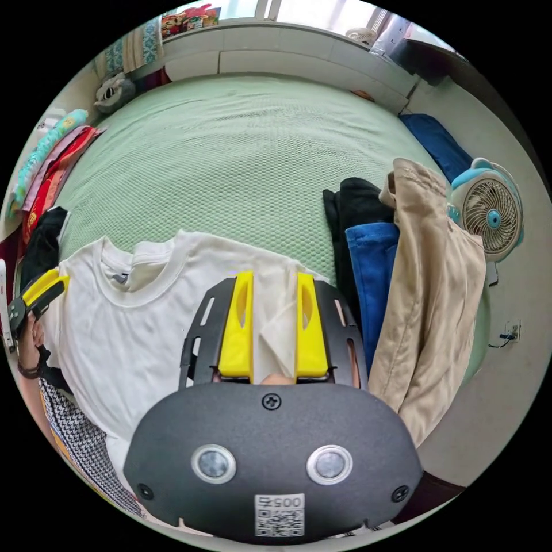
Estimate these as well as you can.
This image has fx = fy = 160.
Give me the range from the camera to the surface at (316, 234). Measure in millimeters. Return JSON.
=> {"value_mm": 234}
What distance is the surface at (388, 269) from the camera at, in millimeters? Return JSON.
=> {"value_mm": 127}
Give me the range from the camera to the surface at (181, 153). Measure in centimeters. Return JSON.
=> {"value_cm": 24.5}
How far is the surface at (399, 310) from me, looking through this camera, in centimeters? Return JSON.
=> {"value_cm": 10.3}
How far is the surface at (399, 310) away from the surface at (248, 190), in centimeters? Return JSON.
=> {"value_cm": 26.5}
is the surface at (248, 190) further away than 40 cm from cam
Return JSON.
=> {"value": false}
